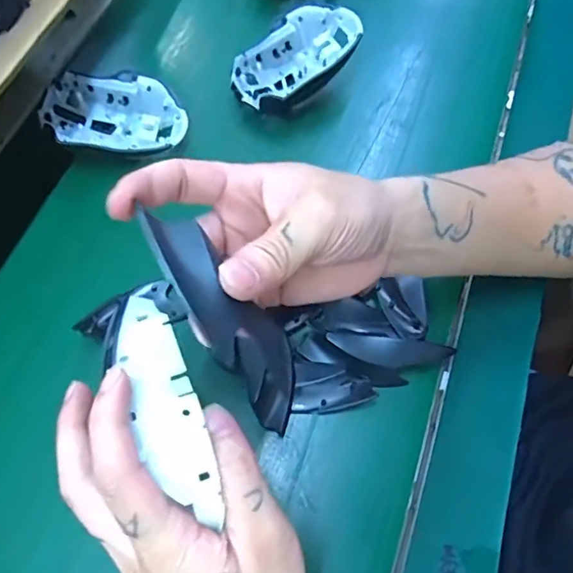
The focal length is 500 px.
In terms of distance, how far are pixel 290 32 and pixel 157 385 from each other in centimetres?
35.0

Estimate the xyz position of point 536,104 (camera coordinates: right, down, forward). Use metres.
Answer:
(0.243, -0.176, 0.498)

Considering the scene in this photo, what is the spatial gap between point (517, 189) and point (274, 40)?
25.5 centimetres

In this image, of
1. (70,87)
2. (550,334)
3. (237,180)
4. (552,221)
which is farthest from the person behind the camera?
(550,334)

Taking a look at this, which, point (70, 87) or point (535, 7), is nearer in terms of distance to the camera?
point (70, 87)

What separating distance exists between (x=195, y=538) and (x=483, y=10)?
534 mm

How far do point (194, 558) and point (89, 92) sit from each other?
37.0 cm

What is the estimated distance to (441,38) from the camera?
1.595ft

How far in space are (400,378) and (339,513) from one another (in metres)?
0.09

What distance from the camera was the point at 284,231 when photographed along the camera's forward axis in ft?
0.70

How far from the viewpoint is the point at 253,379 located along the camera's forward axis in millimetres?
330

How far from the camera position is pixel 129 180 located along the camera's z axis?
204 mm

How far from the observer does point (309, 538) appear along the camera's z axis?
296 millimetres

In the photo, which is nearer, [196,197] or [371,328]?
[196,197]

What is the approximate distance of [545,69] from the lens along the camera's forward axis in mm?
500

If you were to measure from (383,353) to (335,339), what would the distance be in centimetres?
3.3

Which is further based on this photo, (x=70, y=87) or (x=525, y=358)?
(x=70, y=87)

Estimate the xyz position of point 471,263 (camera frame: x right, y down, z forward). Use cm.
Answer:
(11.0, -1.3, 30.2)

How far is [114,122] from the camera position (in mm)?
431

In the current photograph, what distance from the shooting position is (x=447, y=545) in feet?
0.95

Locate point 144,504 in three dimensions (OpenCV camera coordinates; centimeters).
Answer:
(-5.6, 8.6, 19.2)

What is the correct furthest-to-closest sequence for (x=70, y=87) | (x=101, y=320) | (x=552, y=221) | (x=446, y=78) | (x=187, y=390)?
(x=446, y=78) > (x=70, y=87) > (x=101, y=320) > (x=552, y=221) > (x=187, y=390)

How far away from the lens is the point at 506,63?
0.48m
